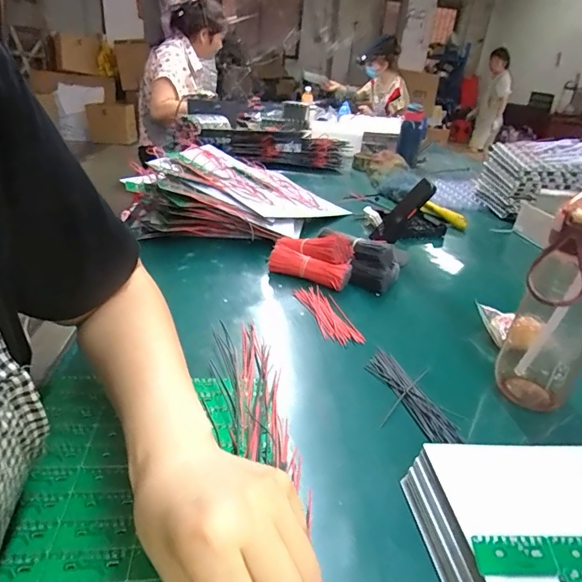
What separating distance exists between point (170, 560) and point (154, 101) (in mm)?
1988

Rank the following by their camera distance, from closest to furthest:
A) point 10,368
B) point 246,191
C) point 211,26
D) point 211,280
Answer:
point 10,368
point 211,280
point 246,191
point 211,26

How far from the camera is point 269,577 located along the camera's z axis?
17.5 cm

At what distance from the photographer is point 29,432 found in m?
0.23

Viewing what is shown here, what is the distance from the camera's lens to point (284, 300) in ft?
1.90

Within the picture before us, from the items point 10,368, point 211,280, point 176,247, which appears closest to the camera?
point 10,368

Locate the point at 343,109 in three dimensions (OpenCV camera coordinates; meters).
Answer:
(0.313, -1.089, 2.537)

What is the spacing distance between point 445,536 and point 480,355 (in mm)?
310

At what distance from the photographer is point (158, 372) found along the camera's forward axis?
0.965 feet

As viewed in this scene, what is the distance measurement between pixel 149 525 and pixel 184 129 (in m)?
1.36

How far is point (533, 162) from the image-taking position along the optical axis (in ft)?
3.25

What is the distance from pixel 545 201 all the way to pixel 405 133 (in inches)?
27.70

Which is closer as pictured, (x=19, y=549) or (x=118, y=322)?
(x=19, y=549)

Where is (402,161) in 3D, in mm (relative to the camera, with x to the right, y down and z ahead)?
(331, -387, 1262)

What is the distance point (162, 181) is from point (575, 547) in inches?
25.73

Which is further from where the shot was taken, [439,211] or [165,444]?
[439,211]

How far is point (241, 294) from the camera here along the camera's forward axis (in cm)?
58.3

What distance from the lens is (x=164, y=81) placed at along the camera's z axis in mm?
1828

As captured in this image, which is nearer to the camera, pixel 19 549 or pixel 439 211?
pixel 19 549

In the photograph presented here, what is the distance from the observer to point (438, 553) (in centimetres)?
27.4

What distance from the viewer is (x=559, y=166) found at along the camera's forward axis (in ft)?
3.08

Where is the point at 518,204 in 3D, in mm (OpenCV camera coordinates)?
(518, -198, 962)

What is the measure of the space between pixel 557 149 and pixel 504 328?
28.88 inches
